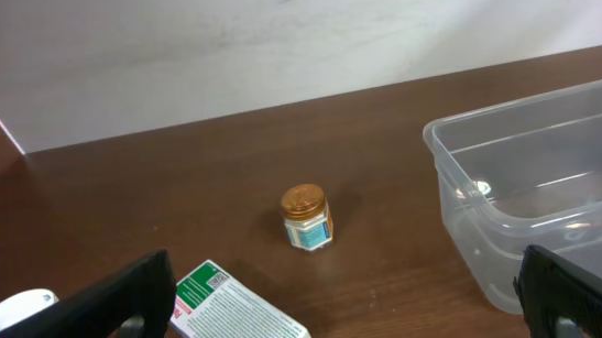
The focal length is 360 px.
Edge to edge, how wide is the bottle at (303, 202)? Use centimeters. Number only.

3.9

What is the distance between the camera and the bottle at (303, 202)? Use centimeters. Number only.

31.6

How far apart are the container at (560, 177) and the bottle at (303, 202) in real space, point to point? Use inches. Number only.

10.1

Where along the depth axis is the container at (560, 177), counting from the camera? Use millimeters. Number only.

355

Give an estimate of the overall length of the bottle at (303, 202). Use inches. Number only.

2.4

